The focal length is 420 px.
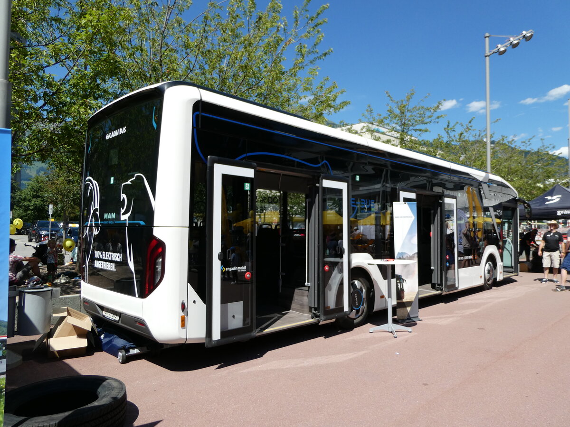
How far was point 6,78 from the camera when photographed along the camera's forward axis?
3178mm

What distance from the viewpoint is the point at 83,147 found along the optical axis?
28.5 ft

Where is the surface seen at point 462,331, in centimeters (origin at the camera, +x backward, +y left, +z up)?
(-707, -299, -199)

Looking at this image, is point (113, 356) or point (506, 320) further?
point (506, 320)

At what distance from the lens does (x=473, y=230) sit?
10336 mm

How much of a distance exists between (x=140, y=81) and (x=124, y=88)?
0.39 metres

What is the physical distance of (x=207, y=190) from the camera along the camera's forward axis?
4.81m

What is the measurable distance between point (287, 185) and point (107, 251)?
10.8 ft

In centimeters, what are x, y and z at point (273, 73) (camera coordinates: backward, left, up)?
(-1138, 30, 380)

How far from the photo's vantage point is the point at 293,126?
601cm

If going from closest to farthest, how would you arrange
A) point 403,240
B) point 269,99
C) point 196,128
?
point 196,128 < point 403,240 < point 269,99

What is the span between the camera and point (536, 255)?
55.5 feet

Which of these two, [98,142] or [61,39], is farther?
[61,39]

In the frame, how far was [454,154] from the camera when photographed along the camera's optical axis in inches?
914

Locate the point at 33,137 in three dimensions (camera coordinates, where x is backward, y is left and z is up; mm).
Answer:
(-8156, 4890, 1480)

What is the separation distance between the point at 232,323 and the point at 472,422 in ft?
8.80

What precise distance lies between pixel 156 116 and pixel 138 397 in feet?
9.89

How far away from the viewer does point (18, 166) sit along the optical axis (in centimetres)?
1059

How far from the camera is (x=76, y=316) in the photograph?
5996 mm

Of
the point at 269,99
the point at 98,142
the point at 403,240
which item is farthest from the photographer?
the point at 269,99

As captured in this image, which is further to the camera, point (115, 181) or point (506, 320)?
point (506, 320)

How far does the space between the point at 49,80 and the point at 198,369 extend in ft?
20.7

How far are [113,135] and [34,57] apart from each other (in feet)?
13.7
